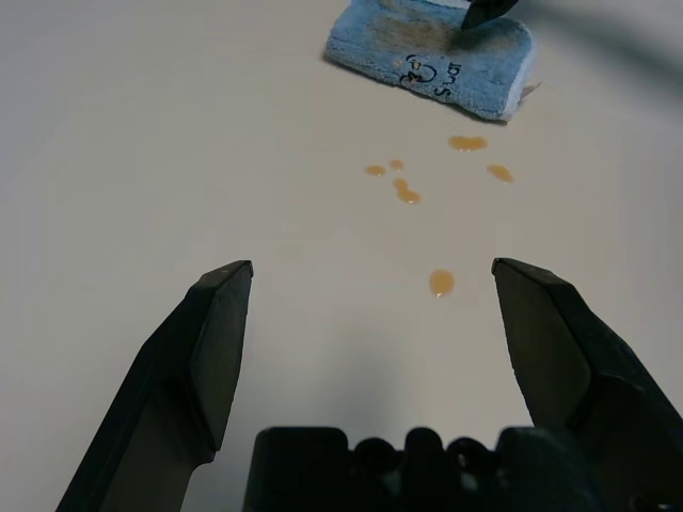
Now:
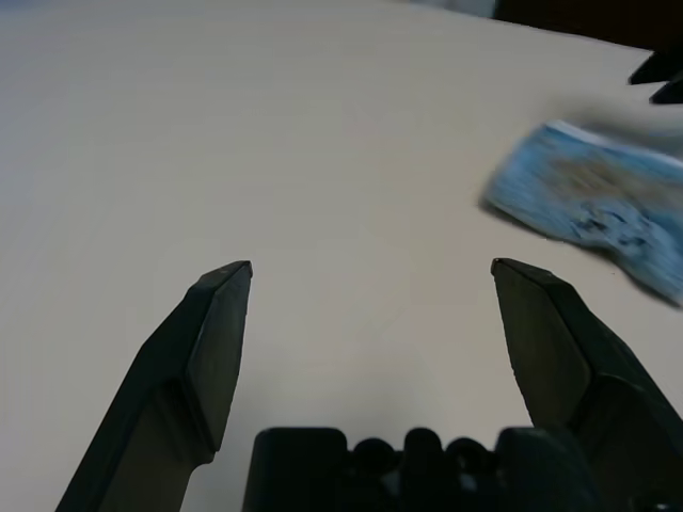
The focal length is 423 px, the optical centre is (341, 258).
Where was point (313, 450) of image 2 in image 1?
on the gripper
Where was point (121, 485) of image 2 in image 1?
on the gripper
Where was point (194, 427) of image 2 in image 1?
on the gripper
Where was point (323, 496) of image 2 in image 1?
on the gripper
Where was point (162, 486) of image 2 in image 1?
on the gripper
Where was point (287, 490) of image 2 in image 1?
on the gripper
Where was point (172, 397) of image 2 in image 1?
on the gripper
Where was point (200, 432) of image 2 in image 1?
on the gripper
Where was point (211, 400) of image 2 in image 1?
on the gripper
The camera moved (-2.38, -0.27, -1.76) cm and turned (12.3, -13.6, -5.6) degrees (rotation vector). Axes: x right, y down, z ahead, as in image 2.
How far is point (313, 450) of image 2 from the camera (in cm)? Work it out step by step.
In image 1: it moves with the camera, so can't triangulate
Depth by eye ≈ 6.0 cm
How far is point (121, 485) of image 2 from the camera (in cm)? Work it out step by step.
In image 1: it moves with the camera, so can't triangulate
Depth by eye ≈ 6.3 cm
